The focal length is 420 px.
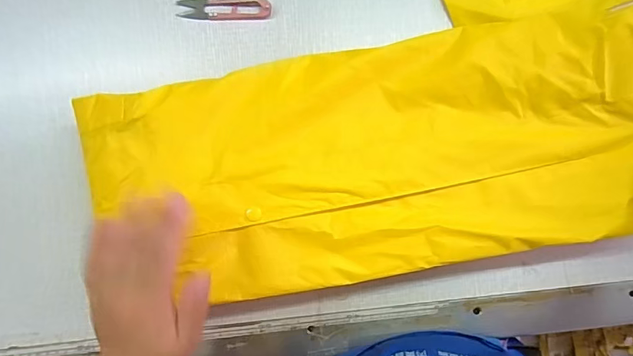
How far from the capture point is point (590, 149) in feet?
1.30

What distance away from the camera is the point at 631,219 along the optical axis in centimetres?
37.9

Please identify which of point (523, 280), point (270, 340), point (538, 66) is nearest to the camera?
point (538, 66)

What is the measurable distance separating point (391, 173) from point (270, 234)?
12.6 cm

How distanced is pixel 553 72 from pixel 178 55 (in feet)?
1.29

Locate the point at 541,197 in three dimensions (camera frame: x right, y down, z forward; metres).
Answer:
(0.218, 0.019, 0.391)

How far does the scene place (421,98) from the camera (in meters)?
0.40

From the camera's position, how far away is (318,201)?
15.48 inches

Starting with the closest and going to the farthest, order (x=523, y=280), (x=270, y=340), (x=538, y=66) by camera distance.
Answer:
(x=538, y=66), (x=523, y=280), (x=270, y=340)

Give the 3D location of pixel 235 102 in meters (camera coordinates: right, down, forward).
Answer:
(-0.074, -0.070, 0.398)

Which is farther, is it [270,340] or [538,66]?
[270,340]

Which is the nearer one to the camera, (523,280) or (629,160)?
(629,160)

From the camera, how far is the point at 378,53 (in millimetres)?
397

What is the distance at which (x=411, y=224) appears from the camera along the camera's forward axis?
39.1 cm

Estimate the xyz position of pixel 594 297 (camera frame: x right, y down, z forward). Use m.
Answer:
(0.320, 0.138, 0.459)

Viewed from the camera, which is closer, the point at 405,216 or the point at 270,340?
the point at 405,216

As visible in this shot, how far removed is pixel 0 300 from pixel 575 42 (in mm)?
662

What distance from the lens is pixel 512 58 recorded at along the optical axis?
392mm

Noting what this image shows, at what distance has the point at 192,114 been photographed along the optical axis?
39.5cm

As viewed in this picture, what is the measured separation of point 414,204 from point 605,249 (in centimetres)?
25.3

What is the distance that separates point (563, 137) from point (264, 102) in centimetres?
29.4

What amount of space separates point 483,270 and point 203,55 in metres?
0.40

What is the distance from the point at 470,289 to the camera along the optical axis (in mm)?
463
